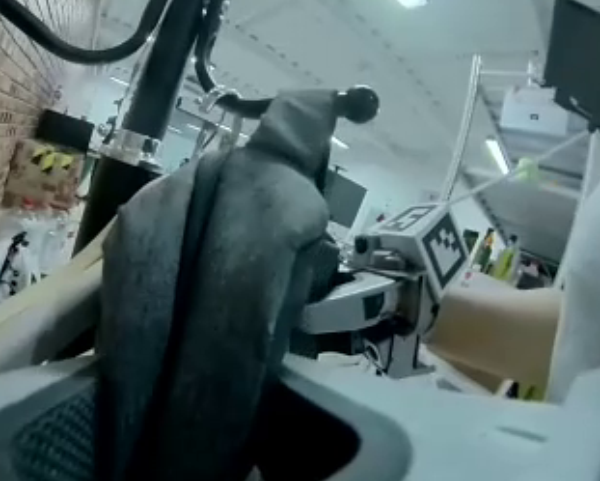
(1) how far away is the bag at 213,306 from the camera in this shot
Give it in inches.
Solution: Maybe 3.4 in.
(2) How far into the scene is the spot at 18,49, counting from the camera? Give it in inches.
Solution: Somewhere near 21.9 in.
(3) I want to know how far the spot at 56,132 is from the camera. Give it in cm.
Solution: Its depth is about 143.0 cm.
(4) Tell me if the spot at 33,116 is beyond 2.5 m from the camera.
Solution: no
